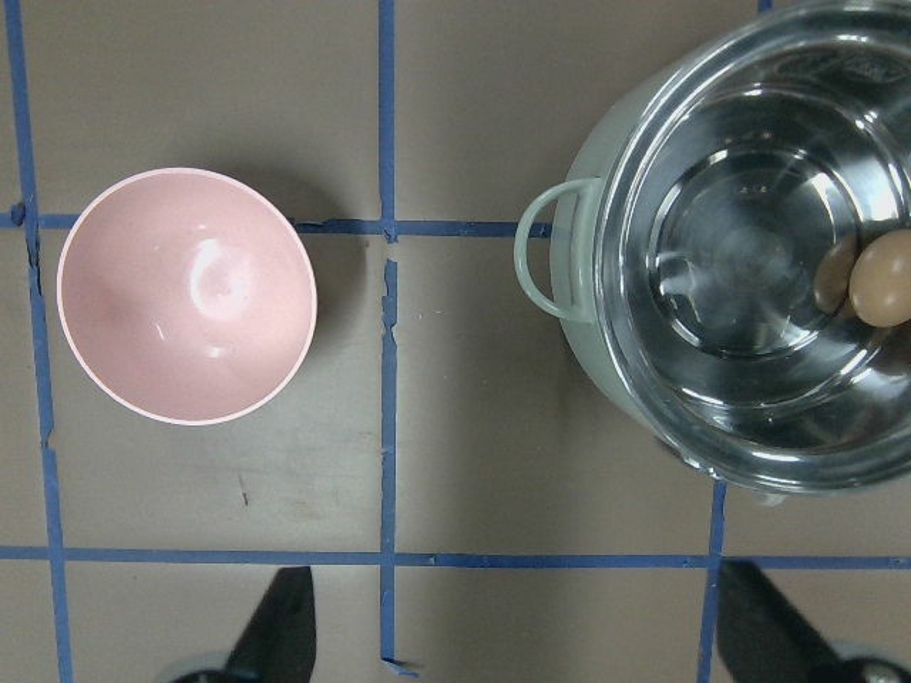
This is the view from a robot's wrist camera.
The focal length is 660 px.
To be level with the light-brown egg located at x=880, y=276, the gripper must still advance 236 mm.
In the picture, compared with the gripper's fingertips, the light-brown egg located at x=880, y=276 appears higher.
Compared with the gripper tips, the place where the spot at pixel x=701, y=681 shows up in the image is lower.
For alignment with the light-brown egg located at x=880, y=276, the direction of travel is right.
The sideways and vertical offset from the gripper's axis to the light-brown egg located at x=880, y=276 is 232 mm to the right and 71 mm up.
